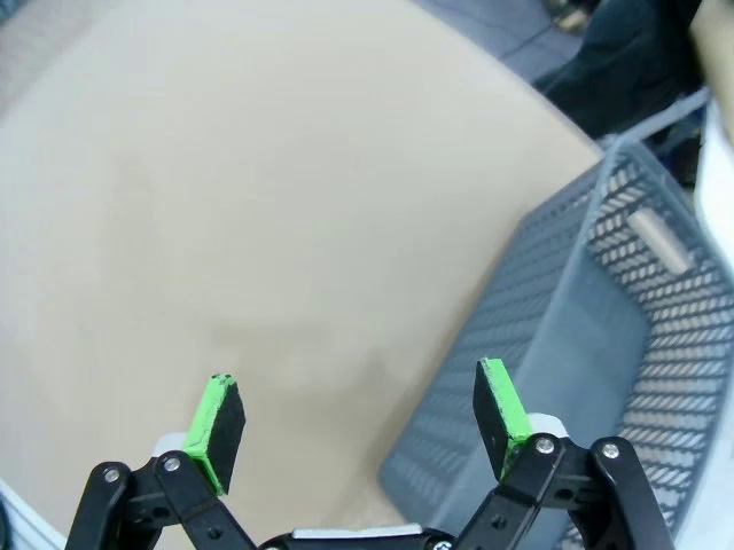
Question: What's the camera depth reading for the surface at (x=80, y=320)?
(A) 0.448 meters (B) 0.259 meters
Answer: B

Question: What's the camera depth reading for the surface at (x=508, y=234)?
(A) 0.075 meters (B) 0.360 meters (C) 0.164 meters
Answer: B

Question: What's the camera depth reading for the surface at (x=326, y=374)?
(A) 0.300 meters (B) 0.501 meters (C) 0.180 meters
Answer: A

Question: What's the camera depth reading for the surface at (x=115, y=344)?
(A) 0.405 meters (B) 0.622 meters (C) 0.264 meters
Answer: C

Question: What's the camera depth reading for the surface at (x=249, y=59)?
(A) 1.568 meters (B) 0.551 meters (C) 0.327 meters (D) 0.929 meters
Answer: C

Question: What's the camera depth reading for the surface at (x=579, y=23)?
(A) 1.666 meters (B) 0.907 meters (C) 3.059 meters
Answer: A

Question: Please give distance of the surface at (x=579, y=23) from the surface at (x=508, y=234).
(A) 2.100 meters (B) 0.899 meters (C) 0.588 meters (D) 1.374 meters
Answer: A

